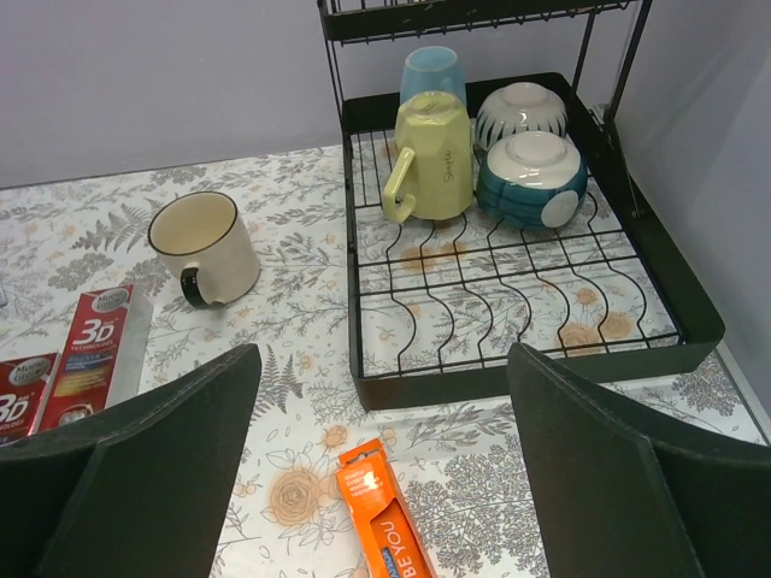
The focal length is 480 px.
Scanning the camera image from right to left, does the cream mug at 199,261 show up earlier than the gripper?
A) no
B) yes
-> A
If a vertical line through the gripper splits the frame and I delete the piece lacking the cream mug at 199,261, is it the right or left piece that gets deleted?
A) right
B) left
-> A
